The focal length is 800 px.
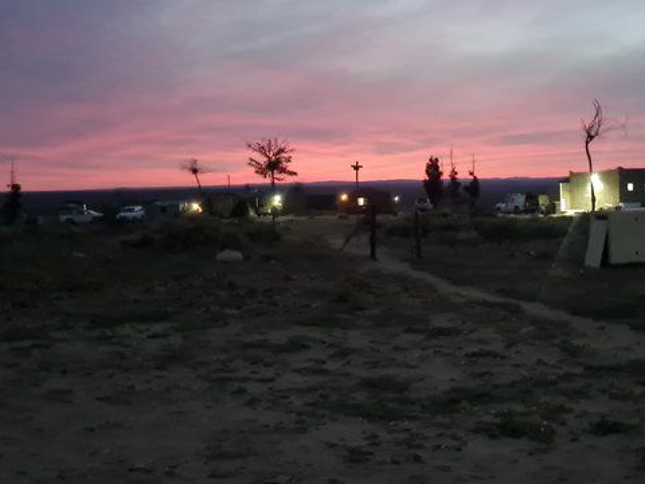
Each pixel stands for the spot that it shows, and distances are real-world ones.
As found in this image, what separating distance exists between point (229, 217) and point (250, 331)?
162ft

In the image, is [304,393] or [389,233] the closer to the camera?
[304,393]

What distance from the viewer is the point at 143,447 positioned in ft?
26.2

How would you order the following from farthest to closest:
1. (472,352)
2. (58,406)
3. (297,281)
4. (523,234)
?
(523,234) → (297,281) → (472,352) → (58,406)

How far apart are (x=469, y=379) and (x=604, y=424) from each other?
8.79 feet

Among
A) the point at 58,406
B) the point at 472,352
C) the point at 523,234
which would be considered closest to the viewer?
the point at 58,406

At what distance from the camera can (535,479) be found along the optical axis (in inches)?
267

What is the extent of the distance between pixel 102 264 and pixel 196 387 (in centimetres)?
1552

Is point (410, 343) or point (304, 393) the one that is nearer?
point (304, 393)

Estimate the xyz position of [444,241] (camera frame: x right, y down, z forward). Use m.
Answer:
(5.68, -0.03, 37.05)

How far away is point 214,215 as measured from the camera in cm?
6123

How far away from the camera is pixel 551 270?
2425 cm

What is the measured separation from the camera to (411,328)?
593 inches

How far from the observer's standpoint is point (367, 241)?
1522 inches

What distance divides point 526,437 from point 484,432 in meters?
0.45

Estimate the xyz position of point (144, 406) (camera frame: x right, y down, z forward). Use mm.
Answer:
(-2070, 1930, 9659)

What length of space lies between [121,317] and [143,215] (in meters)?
45.3

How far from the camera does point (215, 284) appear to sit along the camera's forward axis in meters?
20.8

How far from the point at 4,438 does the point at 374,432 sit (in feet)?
12.0

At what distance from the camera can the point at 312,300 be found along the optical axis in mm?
18593

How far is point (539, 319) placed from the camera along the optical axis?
52.3ft

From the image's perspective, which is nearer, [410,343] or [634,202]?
[410,343]

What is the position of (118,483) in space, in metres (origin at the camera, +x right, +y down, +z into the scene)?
(-1.67, 1.99, 6.82)
